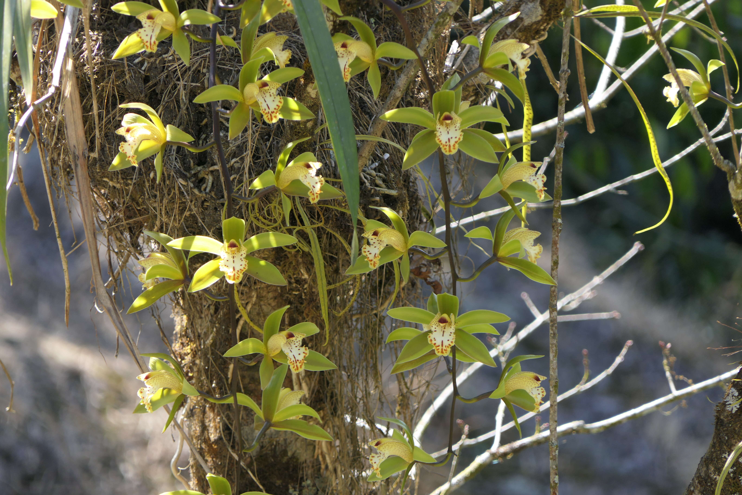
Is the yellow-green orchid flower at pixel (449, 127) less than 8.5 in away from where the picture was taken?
No
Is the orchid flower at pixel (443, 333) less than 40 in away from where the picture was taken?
Yes
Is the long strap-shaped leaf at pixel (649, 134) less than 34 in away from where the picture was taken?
Yes
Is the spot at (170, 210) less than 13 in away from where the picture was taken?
No
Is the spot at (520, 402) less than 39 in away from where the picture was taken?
Yes
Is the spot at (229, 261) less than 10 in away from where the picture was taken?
No
